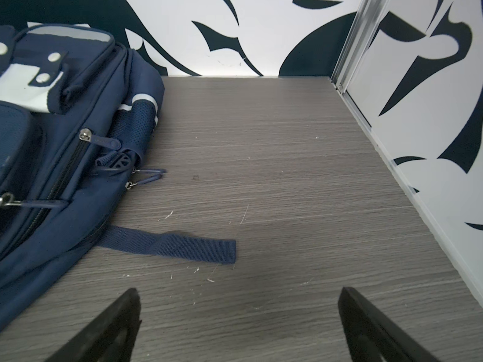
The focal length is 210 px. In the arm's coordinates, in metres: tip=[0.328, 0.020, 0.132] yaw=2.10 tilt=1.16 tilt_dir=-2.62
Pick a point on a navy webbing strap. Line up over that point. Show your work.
Navy webbing strap: at (172, 245)
Spot straight below the gripper: (244, 329)
Error right in the picture ≈ -0.078 m
Error up in the picture ≈ 0.068 m
Picture right, in the arm's axes = (cos(yaw), sin(yaw)) = (cos(2.10), sin(2.10)) = (-0.505, 0.863)
Picture up, in the arm's axes = (-sin(yaw), cos(yaw)) = (-0.863, -0.505)
Move = error right * picture right + error up * picture up = -0.078 * (-0.505, 0.863) + 0.068 * (-0.863, -0.505) = (-0.019, -0.102) m
Goal = tip + move = (0.328, 0.020) + (-0.019, -0.102) = (0.309, -0.082) m
Length of the move = sqrt((-0.019)^2 + (-0.102)^2) = 0.104 m
Lined up before moving (within 0.02 m)? 0.104 >= 0.02, so no
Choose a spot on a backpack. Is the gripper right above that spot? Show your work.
Backpack: at (62, 95)
Spot straight below the gripper: (244, 329)
Error right in the picture ≈ -0.207 m
Error up in the picture ≈ 0.189 m
Picture right, in the arm's axes = (cos(yaw), sin(yaw)) = (cos(2.10), sin(2.10)) = (-0.505, 0.863)
Picture up, in the arm's axes = (-sin(yaw), cos(yaw)) = (-0.863, -0.505)
Move = error right * picture right + error up * picture up = -0.207 * (-0.505, 0.863) + 0.189 * (-0.863, -0.505) = (-0.059, -0.274) m
Goal = tip + move = (0.328, 0.020) + (-0.059, -0.274) = (0.269, -0.254) m
Length of the move = sqrt((-0.059)^2 + (-0.274)^2) = 0.280 m
Lined up (within 0.02 m)? 0.280 >= 0.02, so no
